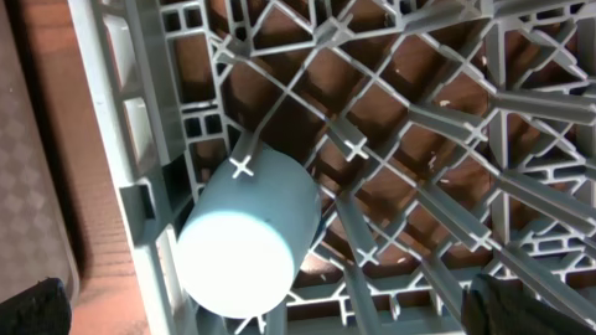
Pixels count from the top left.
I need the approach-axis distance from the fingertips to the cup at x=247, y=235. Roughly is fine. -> 0.08 metres
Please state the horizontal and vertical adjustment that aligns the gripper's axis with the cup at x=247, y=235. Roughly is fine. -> left 0.01 metres / down 0.03 metres
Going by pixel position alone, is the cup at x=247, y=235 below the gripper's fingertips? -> no
